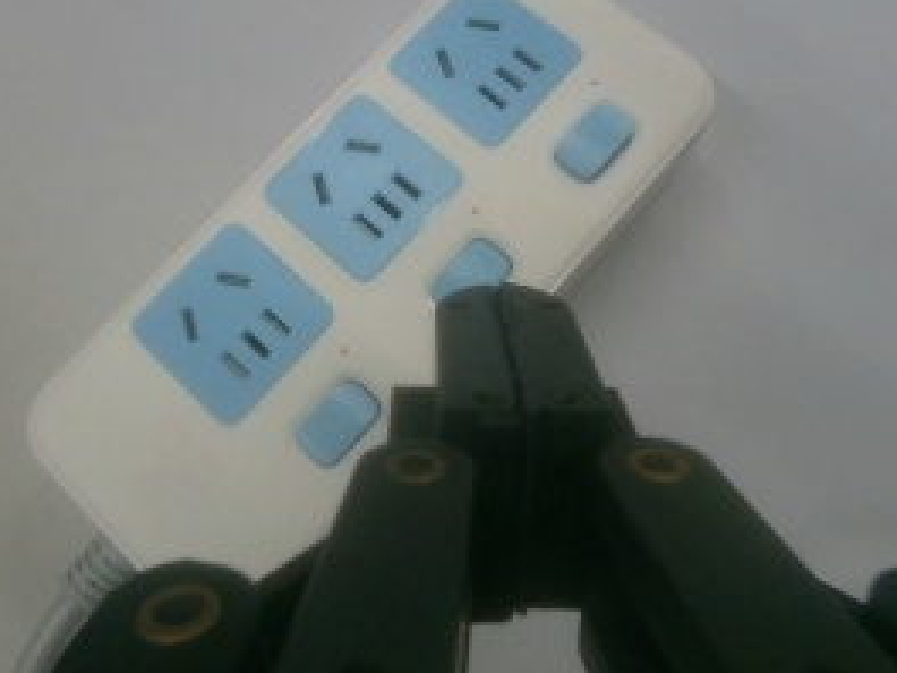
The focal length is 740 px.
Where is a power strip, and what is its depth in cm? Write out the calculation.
Pixel: (473, 164)
Endpoints: (109, 535), (622, 14)
Apparent size = √((622 − 109)² + (535 − 14)²) = 731 px
True size ≈ 16.3 cm
Depth = focal length × true size / apparent size = 740 × 16.3 / 731 = 16.5 cm
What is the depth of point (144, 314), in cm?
16.4
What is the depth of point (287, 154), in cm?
17.2
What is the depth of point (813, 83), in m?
0.198
